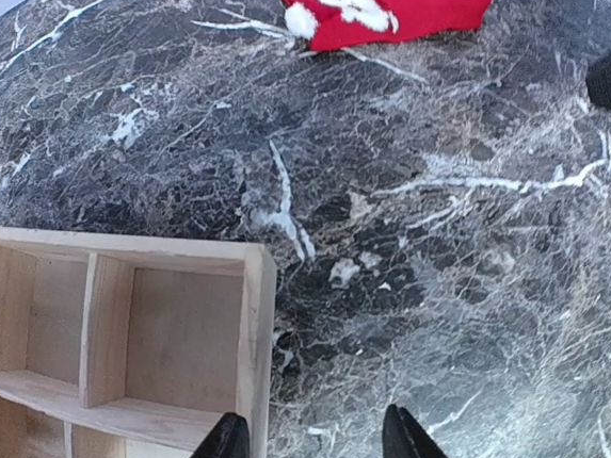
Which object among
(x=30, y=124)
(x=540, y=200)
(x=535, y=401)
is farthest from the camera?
(x=30, y=124)

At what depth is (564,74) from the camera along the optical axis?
0.715ft

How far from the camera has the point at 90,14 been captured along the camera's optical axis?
0.241 m

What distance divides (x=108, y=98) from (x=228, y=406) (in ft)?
0.683

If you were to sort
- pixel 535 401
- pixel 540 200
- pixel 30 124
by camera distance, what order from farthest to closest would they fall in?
pixel 30 124 → pixel 540 200 → pixel 535 401

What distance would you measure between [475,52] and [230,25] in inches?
6.84

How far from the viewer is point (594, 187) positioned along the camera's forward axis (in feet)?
0.635

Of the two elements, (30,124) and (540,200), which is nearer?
(540,200)

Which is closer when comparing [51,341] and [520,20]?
[51,341]

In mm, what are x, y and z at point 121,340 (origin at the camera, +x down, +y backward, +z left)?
(57, -165, 94)

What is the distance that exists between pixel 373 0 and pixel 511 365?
25.1 centimetres

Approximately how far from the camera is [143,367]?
169mm

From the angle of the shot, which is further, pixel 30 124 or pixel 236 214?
pixel 30 124

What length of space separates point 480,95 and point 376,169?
0.094 meters

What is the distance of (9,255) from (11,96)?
0.526ft

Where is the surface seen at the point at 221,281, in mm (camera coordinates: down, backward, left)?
(27, -182, 43)

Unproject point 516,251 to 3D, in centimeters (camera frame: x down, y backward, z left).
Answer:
(1.3, -18.4, -12.0)

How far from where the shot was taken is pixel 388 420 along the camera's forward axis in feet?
0.280

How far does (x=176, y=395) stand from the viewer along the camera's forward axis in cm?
16.6

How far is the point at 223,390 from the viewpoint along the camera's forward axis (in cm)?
16.9

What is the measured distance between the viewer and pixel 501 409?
162 millimetres

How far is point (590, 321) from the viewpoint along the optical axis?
172 millimetres

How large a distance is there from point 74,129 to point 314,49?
0.554 ft
